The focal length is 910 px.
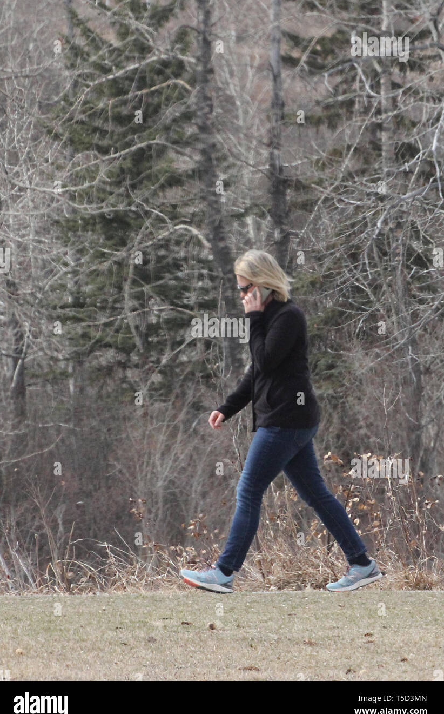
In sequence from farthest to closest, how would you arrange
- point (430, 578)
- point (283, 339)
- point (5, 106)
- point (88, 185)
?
point (5, 106) > point (88, 185) > point (430, 578) > point (283, 339)

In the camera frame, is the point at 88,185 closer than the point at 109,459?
Yes

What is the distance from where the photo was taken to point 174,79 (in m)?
21.8

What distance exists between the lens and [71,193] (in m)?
22.2

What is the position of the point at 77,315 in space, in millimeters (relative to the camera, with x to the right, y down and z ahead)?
(-3627, -1051, 22912)

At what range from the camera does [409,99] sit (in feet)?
62.6

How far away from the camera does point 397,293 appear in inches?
690

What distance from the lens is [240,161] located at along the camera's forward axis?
2059 centimetres

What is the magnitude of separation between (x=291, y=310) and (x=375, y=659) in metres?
1.80

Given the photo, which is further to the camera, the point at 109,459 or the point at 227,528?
the point at 109,459

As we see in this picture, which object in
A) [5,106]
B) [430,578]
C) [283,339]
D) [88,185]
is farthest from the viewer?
[5,106]

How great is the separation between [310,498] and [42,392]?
21525mm

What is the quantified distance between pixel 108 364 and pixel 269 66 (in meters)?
8.43

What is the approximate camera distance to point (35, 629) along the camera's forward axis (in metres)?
4.82

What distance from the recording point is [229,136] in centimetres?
2272

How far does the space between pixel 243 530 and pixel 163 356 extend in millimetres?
18170

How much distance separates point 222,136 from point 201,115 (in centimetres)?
118

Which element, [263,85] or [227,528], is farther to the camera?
[263,85]

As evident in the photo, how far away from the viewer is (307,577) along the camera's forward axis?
682 centimetres

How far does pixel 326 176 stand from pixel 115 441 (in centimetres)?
972

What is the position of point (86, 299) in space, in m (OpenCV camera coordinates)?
(-3.47, -1.47, 23.30)

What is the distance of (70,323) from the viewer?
2305 centimetres

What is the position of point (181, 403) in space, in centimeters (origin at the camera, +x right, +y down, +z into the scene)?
(-102, 117, 2316)
